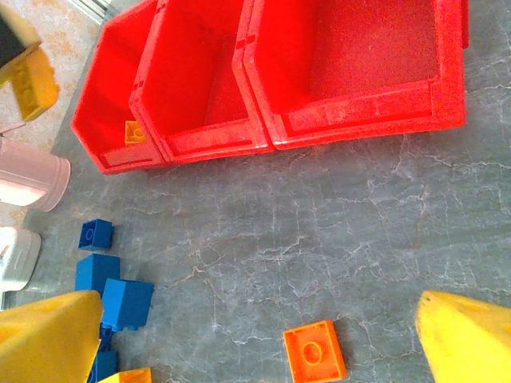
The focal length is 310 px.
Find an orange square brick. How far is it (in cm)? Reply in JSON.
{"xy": [314, 351], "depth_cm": 19.2}
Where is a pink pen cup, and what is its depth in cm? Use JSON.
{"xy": [27, 182], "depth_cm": 44.4}
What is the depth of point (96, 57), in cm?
36.3
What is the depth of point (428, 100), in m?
0.169
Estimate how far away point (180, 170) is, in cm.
33.6
